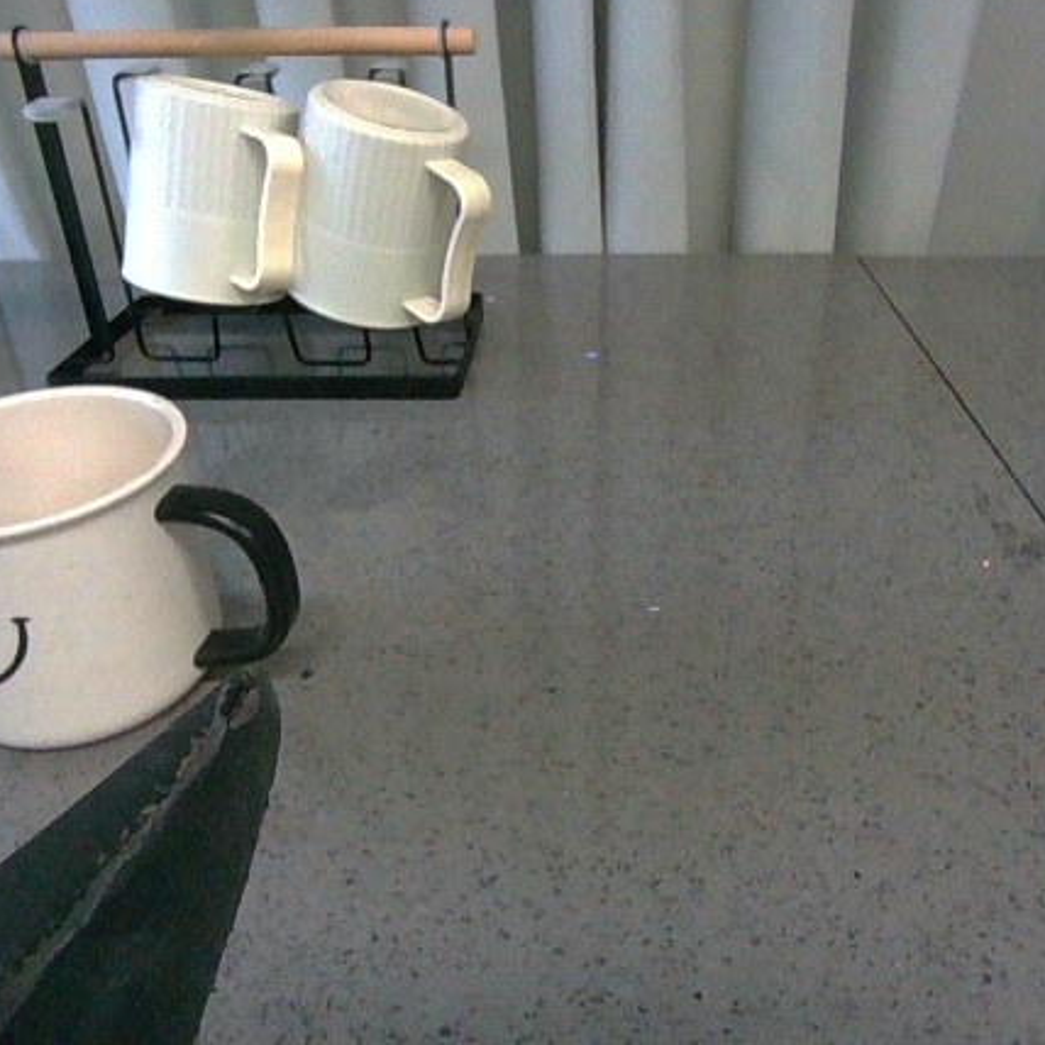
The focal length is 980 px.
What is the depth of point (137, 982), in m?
0.074
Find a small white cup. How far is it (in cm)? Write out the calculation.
Position in the image: (216, 152)
Opposite edges: (206, 304), (221, 84)
Span in the image = √((221 - 206)² + (304 - 84)²) = 221 px
Real span ≈ 10.2 cm
Distance from the camera = focal length × real span / span in the image = 980 × 10.2 / 221 = 45.2 cm
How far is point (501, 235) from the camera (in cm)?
74.0
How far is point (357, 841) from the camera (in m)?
0.274
